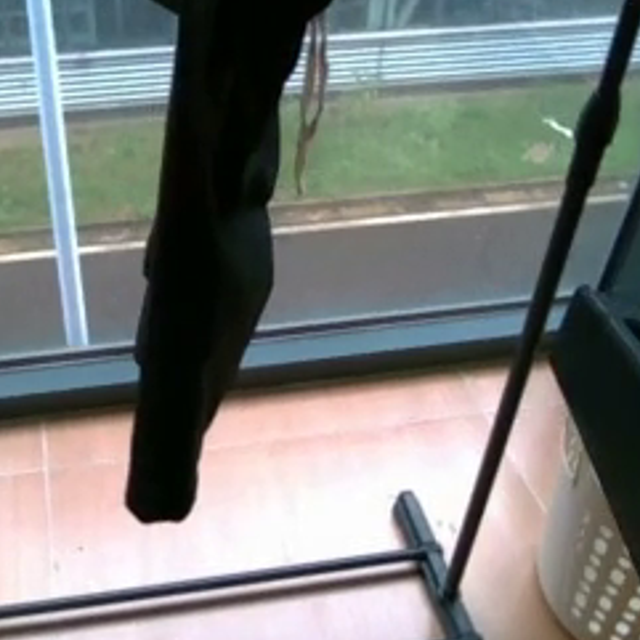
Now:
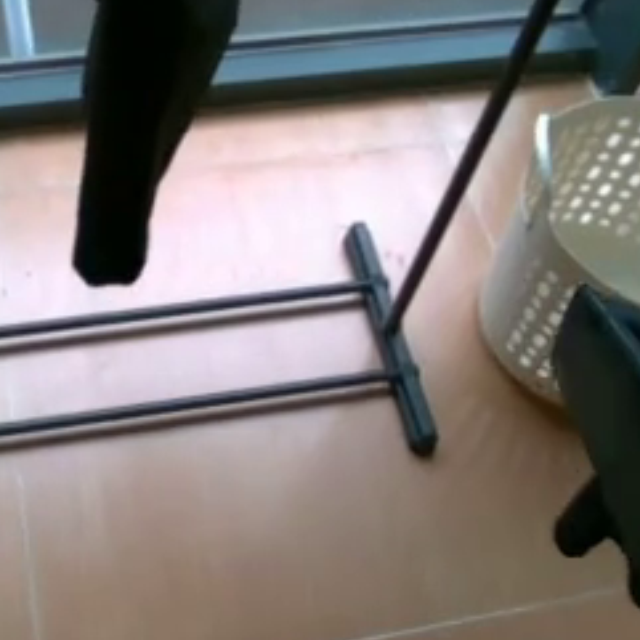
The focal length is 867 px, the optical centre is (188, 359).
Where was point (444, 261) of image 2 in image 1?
[496, 526]
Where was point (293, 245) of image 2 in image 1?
[342, 516]
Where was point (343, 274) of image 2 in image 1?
[395, 543]
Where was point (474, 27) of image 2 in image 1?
[497, 309]
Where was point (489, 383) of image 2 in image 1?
out of view
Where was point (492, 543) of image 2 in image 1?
out of view
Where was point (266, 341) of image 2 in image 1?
[321, 612]
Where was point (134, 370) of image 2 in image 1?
out of view
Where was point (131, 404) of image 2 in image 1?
out of view
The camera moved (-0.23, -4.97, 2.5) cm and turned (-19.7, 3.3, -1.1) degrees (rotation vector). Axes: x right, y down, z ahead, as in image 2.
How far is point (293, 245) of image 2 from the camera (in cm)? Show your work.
Same point in image 1: (342, 516)
Lens distortion: small
With the camera's turn undone = (342, 516) rotated by (19.7, -3.3, 1.1) degrees = (290, 217)
Parallax in y = 217 − 245 = -28 px
Pixels from centre = 217 − 359 = -142 px
Depth = (focal length × move down − pixels from centre × move ahead) / parallax = (867 × (-4.97) − (-142) × 2.5) / (-28) = (-4308.99 − (-355)) / (-28) = -3953.99 / (-28) = 141.2 cm
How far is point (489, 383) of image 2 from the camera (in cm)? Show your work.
Same point in image 1: out of view, so can't triangulate
Depth ≈ 132.0 cm
